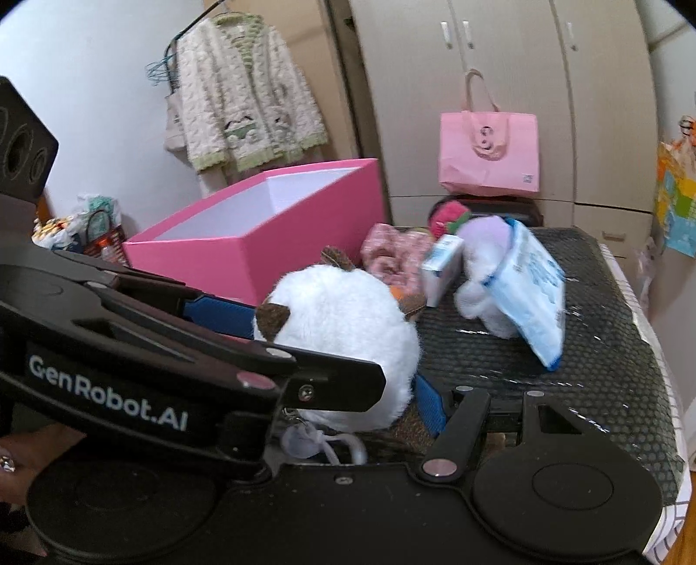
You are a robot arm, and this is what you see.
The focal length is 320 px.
Q: nearer the camera? the point at <596, 305> or the point at <399, 74>
A: The point at <596, 305>
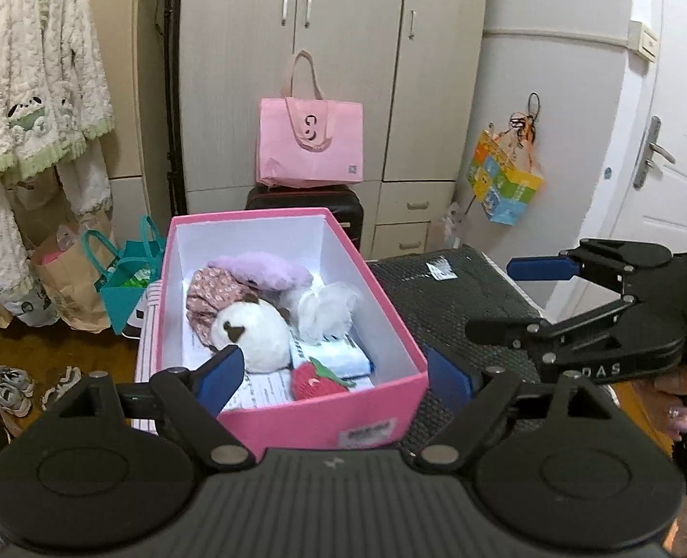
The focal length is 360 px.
Q: nearer the camera? the point at <90, 523> or the point at <529, 336>
A: The point at <90, 523>
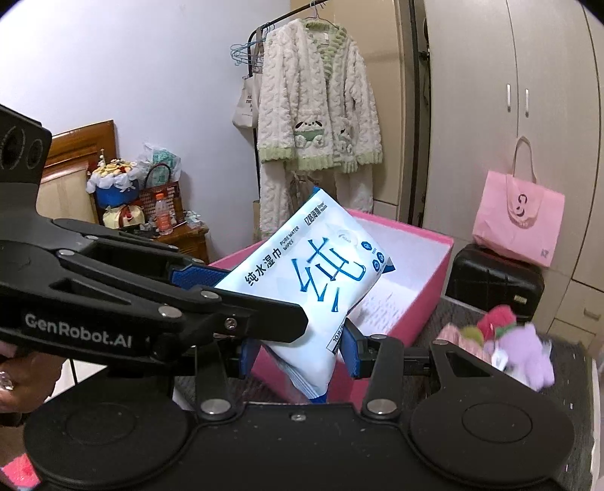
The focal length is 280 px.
Q: nearer the camera? the point at <379, 240> or the point at <244, 71>
A: The point at <379, 240>
